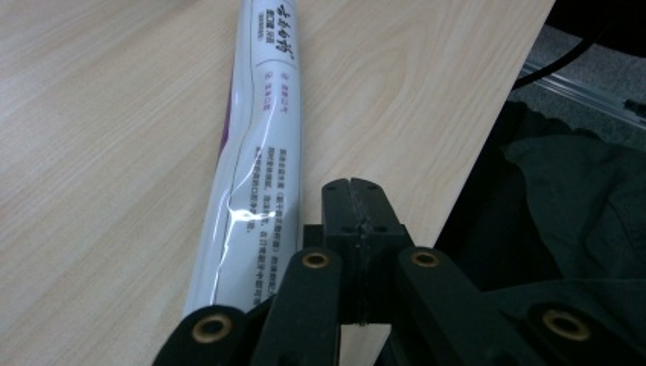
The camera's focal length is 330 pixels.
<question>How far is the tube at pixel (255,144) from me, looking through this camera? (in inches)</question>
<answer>It's roughly 4.6 inches from the lens.</answer>
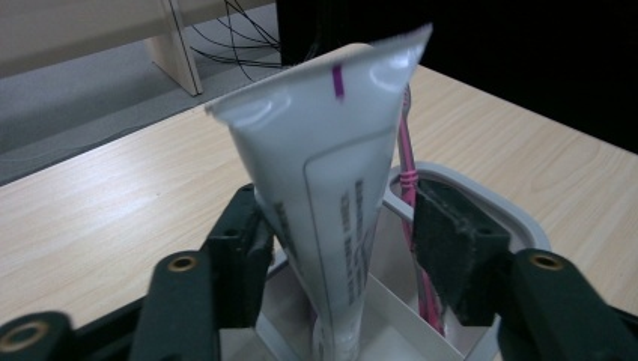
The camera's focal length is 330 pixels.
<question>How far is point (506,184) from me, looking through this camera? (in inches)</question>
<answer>It's roughly 12.1 inches from the lens.</answer>
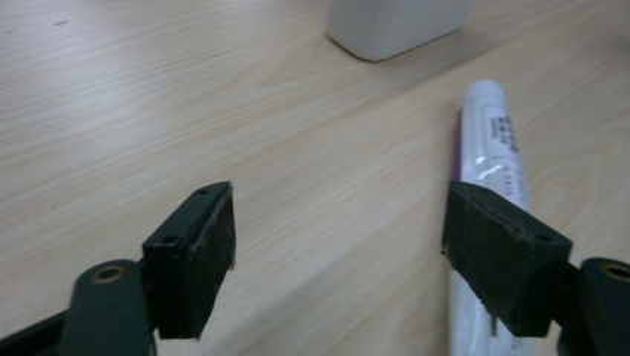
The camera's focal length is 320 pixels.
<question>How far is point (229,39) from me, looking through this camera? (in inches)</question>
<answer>It's roughly 10.3 inches from the lens.</answer>
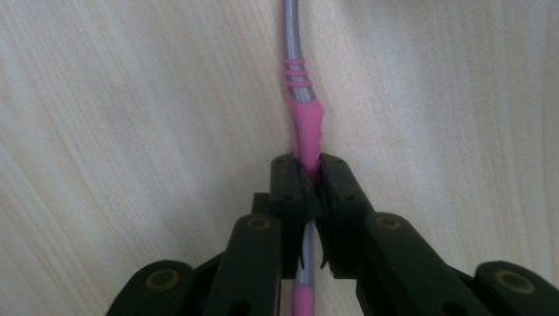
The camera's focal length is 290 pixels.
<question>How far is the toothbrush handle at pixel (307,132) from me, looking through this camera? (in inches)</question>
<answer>It's roughly 3.5 inches from the lens.</answer>
